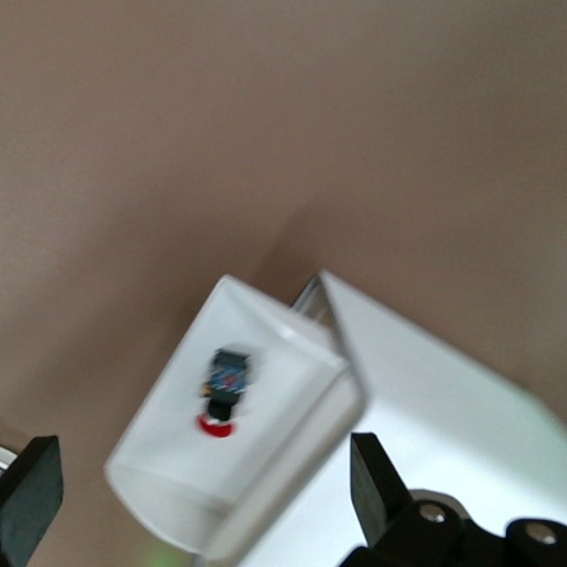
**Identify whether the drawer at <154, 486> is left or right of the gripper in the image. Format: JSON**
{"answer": "left"}

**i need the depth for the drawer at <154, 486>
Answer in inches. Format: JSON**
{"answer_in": 20.5}

